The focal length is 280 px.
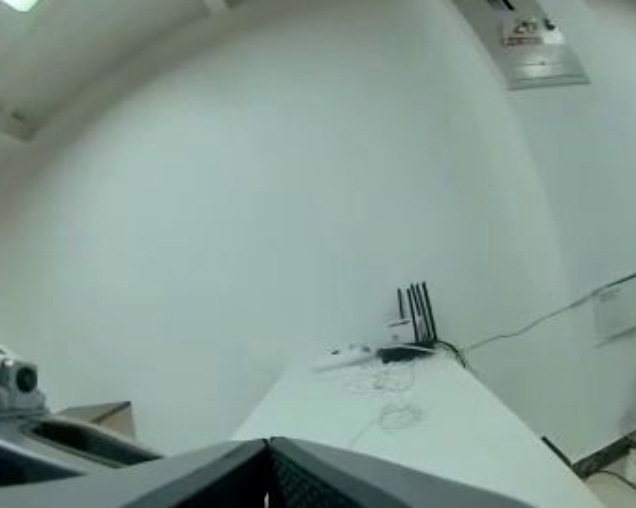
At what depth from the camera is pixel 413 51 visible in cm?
116.4

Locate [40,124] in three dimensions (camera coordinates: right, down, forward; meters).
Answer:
(-1.939, -1.052, 1.441)

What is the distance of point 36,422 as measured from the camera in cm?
10.2

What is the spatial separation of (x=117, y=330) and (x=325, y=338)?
3.546 ft

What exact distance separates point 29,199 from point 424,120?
2384mm

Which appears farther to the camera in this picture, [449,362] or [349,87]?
[349,87]

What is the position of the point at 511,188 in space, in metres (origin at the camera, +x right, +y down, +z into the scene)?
(0.772, -0.279, 1.063)

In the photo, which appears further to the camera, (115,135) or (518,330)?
(115,135)

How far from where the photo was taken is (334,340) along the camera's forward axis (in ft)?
3.678

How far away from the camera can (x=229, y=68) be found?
1295mm

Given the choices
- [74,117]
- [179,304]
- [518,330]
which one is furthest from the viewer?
[74,117]

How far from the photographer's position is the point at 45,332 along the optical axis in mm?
1258

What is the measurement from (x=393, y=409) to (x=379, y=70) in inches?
51.45

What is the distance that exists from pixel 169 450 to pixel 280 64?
2.007 meters

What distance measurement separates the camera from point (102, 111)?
1.368 m

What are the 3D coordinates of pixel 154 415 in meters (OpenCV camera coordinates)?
(-0.823, 0.811, 1.145)

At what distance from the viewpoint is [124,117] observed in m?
1.338

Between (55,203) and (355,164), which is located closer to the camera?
(355,164)

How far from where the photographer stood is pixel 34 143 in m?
1.422

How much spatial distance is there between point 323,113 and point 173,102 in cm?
78.7

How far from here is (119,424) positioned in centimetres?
109.7

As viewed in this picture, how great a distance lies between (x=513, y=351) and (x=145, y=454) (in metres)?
1.126

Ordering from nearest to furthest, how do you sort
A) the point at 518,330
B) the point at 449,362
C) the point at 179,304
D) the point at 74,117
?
the point at 449,362 < the point at 518,330 < the point at 179,304 < the point at 74,117
